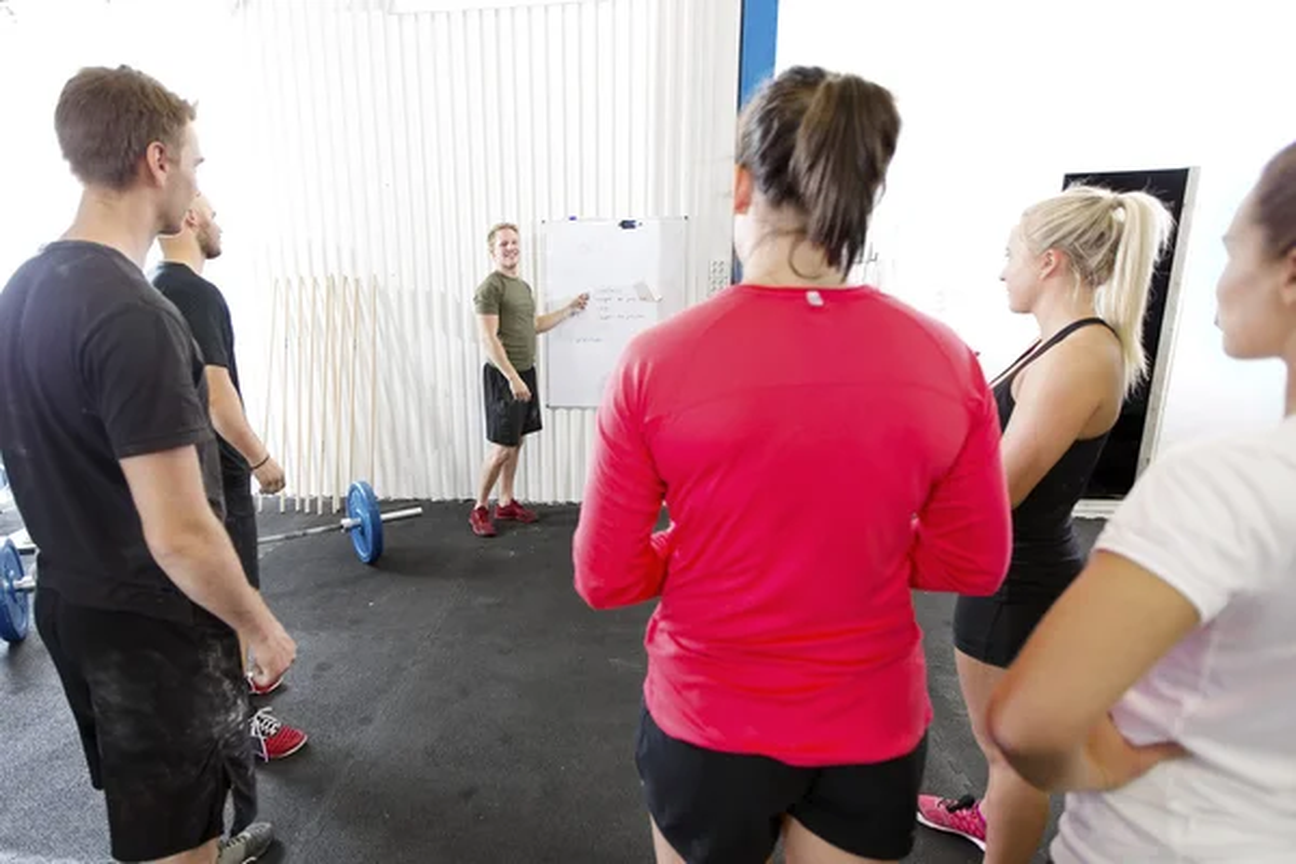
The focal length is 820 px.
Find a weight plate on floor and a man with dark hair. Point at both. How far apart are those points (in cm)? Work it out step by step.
Weight plate on floor: pixel (366, 521), depth ≈ 426.6 cm
Man with dark hair: pixel (227, 422), depth ≈ 266.9 cm
Offset in the image plane ≈ 50.7 cm
Depth offset = 426.6 − 266.9 = 159.7 cm
Total distance = √(offset in the image plane² + depth offset²) = √(50.7² + 159.7²) = 167.6 cm
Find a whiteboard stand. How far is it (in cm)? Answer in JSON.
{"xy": [614, 290], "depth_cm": 497.8}
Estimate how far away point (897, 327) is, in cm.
140.9
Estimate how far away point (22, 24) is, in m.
4.571
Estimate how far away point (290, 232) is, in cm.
506.9
